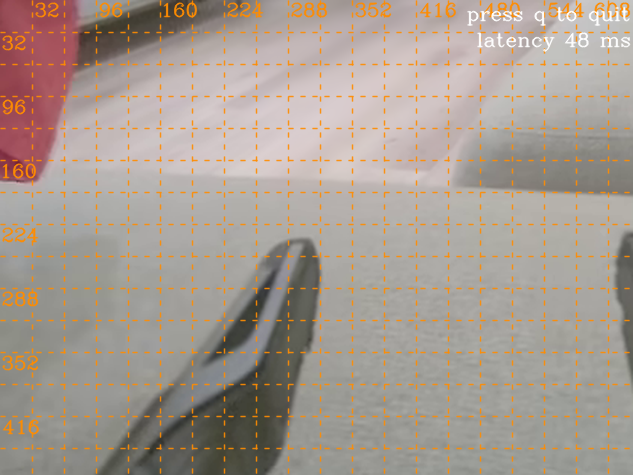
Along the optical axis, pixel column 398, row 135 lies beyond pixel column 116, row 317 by 1255mm.
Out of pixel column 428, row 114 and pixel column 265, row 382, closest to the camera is pixel column 265, row 382.
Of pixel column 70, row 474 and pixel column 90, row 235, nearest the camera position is pixel column 70, row 474.
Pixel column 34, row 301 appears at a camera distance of 403mm.
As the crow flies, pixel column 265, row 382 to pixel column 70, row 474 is 220mm.
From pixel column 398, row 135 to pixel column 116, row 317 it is 1310mm.
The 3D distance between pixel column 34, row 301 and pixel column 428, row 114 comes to 1420mm.
